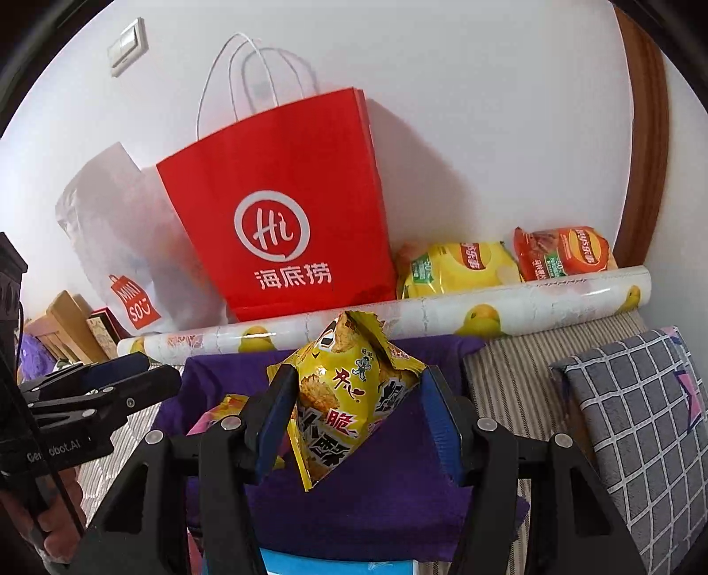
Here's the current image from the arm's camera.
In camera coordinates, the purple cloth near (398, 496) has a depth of 18.0 centimeters.
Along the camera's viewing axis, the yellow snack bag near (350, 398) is 9.7 centimeters out.
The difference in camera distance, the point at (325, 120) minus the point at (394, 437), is -3.0 centimeters.
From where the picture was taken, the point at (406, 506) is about 17.1 centimeters away.
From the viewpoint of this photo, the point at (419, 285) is 32.1 centimeters away.
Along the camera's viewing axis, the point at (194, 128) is 27.2 centimeters out.
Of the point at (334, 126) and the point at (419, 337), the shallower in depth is the point at (334, 126).
